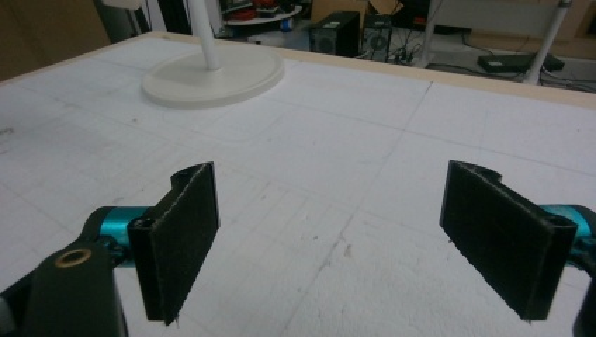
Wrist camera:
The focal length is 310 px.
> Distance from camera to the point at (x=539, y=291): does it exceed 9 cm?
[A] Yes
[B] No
[B]
